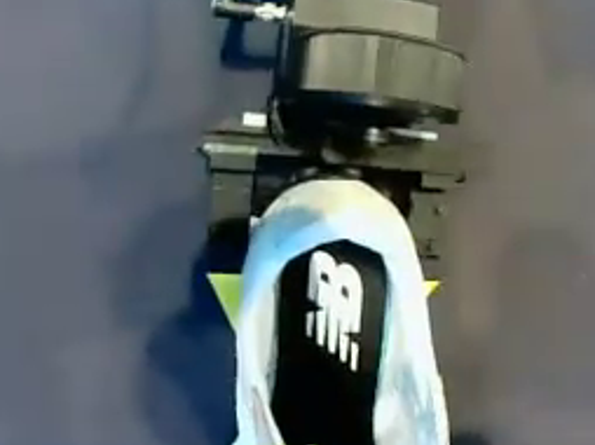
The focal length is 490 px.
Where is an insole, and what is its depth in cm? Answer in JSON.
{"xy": [331, 289], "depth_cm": 25.2}
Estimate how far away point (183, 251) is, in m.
0.285
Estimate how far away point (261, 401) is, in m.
0.203
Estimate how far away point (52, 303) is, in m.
0.280
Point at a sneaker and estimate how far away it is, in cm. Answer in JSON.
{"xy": [338, 371], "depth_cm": 25.6}
